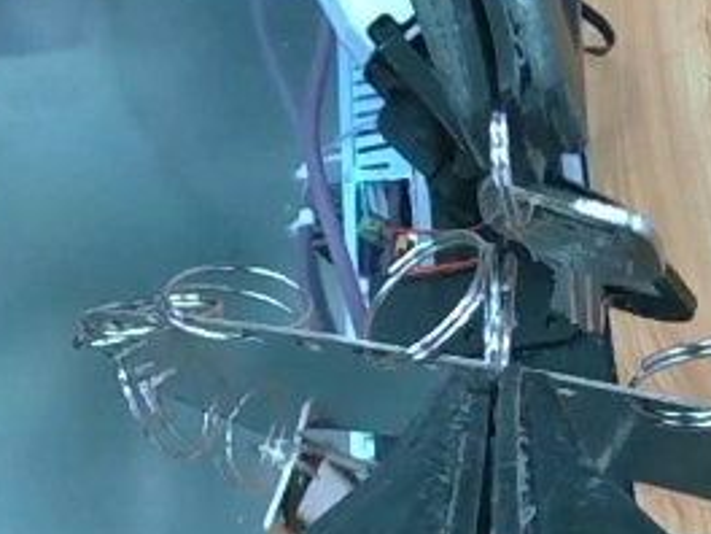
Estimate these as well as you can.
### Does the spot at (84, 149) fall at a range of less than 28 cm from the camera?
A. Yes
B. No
B. No

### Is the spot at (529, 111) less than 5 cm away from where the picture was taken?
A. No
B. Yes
A. No

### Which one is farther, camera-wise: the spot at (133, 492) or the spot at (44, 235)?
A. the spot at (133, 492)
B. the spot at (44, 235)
B. the spot at (44, 235)

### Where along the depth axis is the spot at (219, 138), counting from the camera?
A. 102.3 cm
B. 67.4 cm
B. 67.4 cm

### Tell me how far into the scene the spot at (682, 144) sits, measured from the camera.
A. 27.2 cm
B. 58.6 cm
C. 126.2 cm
B. 58.6 cm

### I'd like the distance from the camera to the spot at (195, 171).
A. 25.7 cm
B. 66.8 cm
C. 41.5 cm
B. 66.8 cm

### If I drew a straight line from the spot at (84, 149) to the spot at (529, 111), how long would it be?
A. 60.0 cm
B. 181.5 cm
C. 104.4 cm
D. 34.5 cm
A. 60.0 cm

